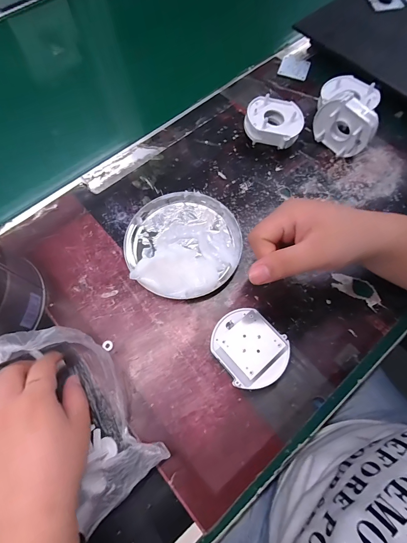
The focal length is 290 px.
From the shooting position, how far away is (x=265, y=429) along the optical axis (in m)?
0.26

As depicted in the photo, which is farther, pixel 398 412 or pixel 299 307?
pixel 398 412

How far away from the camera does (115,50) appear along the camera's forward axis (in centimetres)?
74.4

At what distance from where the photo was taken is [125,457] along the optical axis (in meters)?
0.24

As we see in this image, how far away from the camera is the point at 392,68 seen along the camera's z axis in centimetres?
45.9

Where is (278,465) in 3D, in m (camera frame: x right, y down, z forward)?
(0.066, 0.171, 0.255)

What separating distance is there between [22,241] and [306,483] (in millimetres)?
427

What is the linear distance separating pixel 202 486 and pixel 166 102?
113.7 cm

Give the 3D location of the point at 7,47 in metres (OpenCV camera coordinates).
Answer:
(-0.389, -0.445, 0.575)

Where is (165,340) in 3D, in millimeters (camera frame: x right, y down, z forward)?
(-39, 71, 296)

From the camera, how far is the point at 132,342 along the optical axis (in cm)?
29.6

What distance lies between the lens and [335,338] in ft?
0.96

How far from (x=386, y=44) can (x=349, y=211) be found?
0.42 m

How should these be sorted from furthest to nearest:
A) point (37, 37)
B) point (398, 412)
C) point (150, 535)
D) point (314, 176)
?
point (37, 37) > point (398, 412) > point (314, 176) > point (150, 535)

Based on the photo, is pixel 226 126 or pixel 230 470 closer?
pixel 230 470

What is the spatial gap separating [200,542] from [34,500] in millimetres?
142

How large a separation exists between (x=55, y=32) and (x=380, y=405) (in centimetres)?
92.2

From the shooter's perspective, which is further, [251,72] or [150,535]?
[251,72]

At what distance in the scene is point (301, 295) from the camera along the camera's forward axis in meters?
0.31

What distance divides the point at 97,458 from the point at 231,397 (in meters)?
0.13

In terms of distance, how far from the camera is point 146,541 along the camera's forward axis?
0.24 meters

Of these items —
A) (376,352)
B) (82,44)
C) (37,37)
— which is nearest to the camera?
(376,352)

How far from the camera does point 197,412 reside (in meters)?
0.27
